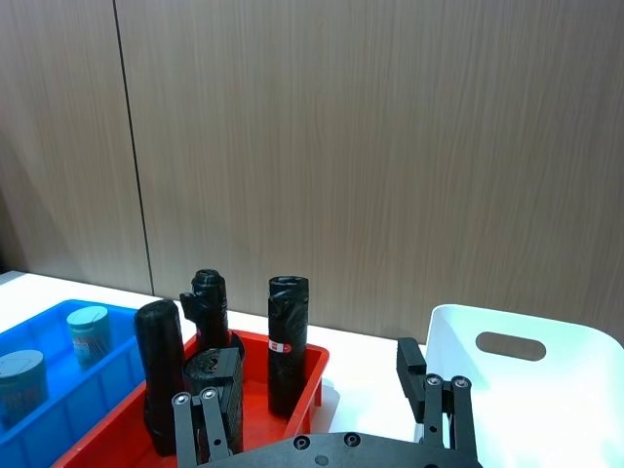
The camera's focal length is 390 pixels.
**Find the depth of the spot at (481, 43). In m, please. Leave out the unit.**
0.466

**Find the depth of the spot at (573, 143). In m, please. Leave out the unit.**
0.468

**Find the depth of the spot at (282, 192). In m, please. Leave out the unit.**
0.604

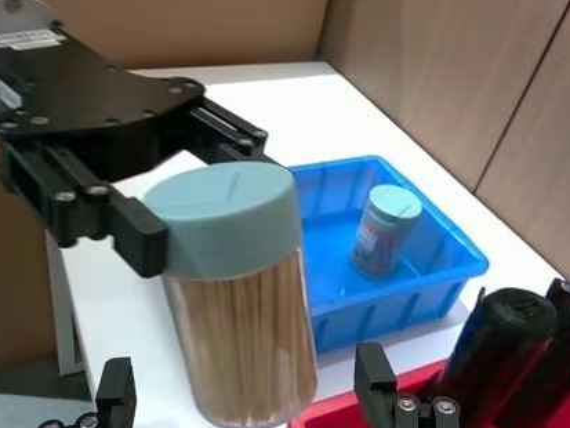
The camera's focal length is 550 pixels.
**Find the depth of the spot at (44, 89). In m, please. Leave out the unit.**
0.200

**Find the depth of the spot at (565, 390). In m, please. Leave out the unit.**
0.399

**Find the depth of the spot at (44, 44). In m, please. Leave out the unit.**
0.232

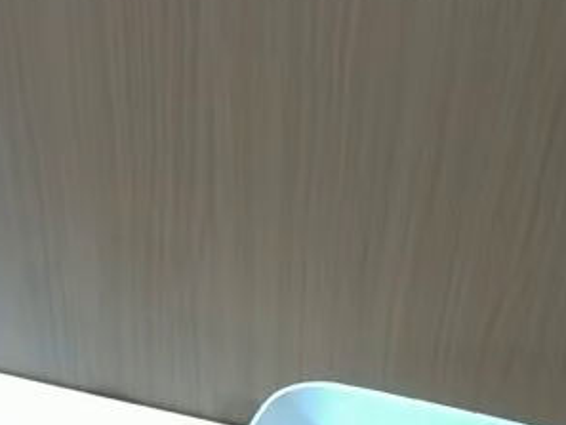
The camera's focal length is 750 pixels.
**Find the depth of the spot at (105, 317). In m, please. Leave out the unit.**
0.522

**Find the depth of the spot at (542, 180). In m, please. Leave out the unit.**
0.393

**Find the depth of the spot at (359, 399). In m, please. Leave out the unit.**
0.378

